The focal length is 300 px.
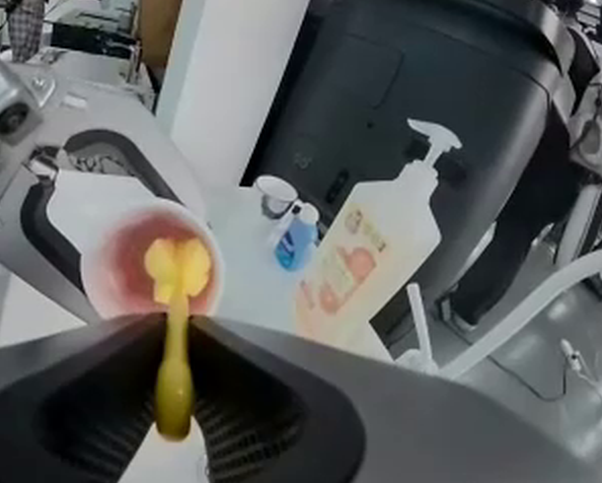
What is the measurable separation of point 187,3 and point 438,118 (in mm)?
596

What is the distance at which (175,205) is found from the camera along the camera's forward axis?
144 millimetres

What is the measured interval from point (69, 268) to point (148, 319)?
2.74 inches

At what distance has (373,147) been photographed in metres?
0.630

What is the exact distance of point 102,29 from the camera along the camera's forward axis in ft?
3.380

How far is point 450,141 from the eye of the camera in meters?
0.294

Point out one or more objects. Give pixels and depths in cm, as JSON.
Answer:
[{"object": "yellow brush", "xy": [171, 354], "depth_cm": 10.4}]

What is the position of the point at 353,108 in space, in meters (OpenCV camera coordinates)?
(0.125, -0.274, 0.640)

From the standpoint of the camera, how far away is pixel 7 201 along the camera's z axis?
0.099m

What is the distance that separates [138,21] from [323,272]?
5.667 ft

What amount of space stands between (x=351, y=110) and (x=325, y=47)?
178 millimetres

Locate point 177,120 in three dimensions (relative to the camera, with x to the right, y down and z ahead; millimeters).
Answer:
(-272, -274, 621)

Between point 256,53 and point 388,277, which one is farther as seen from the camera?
point 256,53

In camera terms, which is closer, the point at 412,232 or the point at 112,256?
the point at 112,256

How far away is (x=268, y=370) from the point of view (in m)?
0.079

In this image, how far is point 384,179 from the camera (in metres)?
0.633

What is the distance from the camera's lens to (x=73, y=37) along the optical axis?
97.7cm

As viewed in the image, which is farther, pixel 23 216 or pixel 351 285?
pixel 351 285
